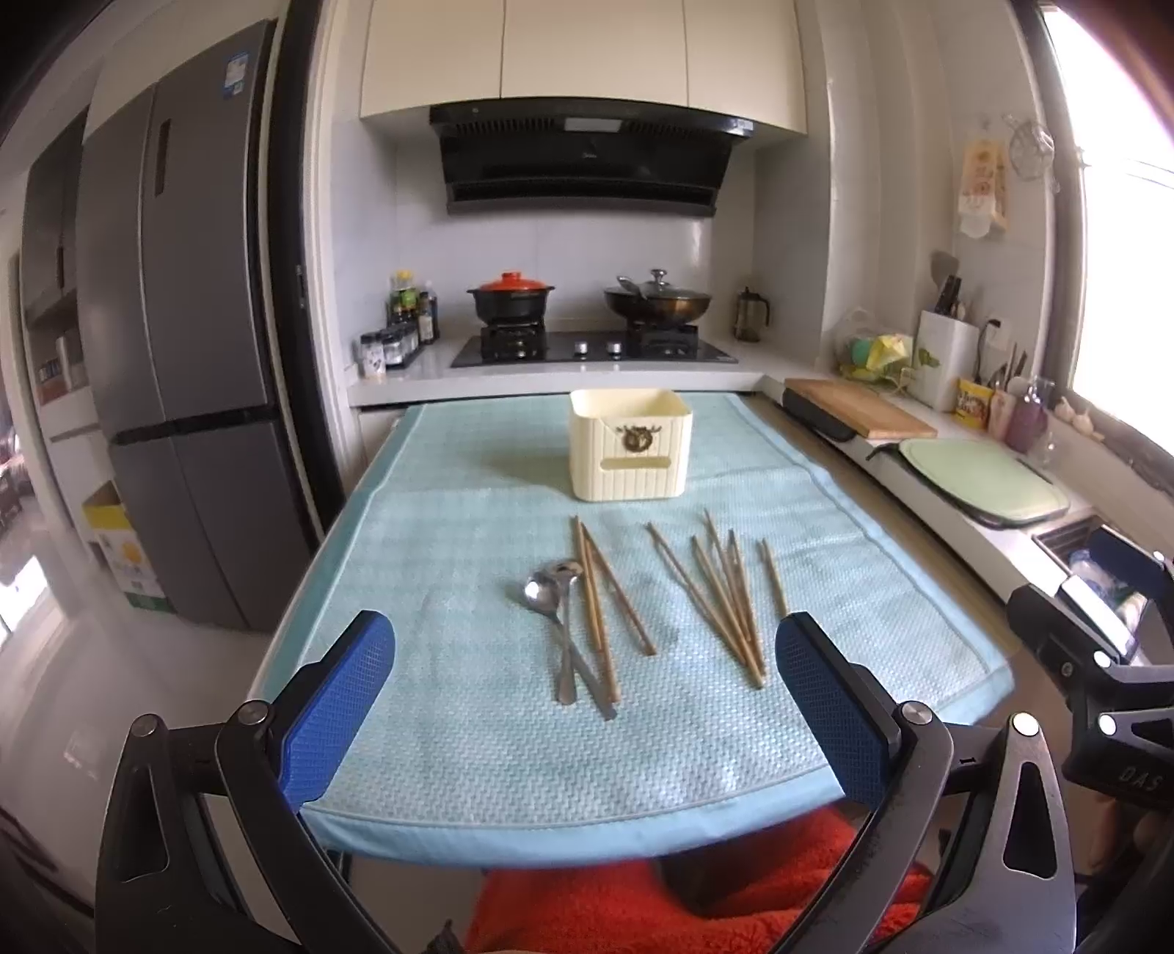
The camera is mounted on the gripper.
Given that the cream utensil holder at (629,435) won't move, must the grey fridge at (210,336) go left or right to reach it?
Right.
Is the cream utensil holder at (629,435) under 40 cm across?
Yes.
